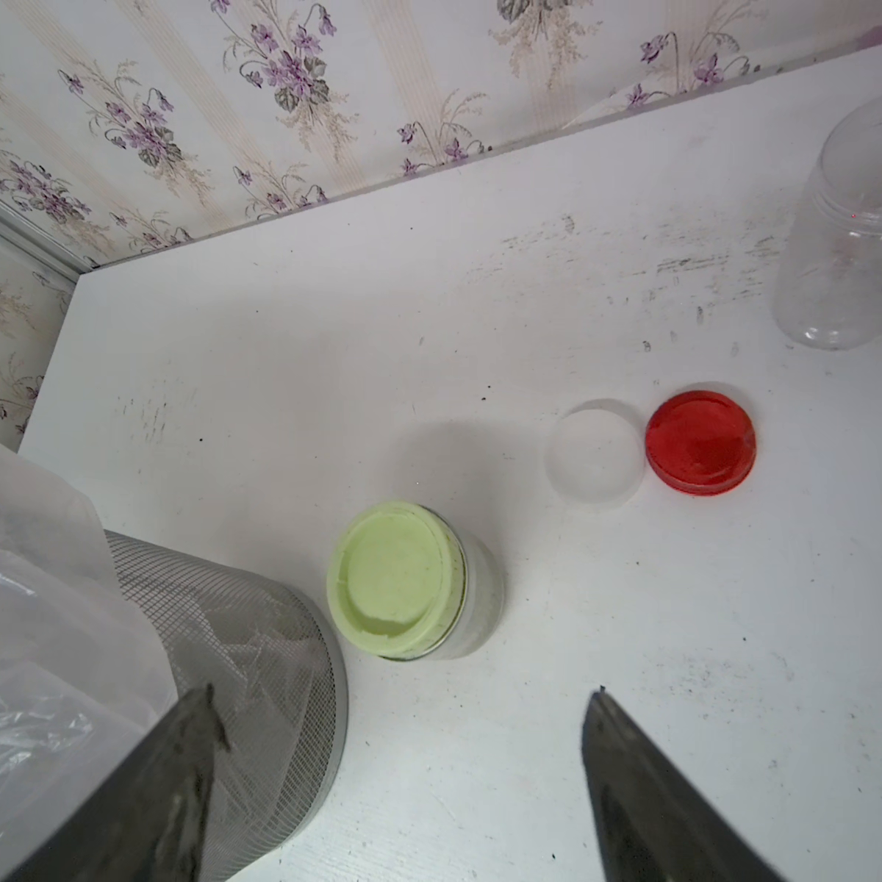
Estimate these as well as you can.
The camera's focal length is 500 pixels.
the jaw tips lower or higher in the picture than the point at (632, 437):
lower
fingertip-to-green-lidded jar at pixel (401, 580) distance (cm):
18.6
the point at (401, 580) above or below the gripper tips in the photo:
above
